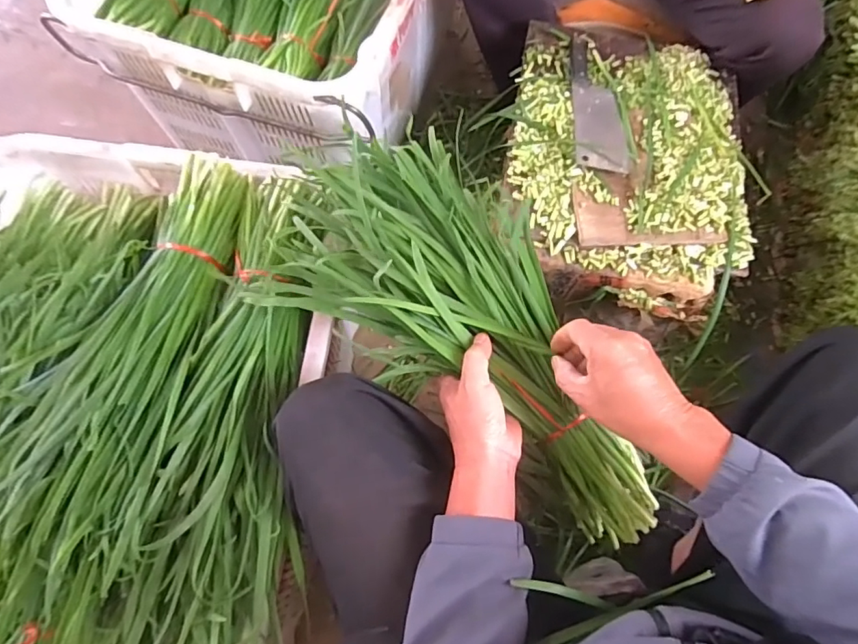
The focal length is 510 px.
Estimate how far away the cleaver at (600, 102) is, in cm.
80.2
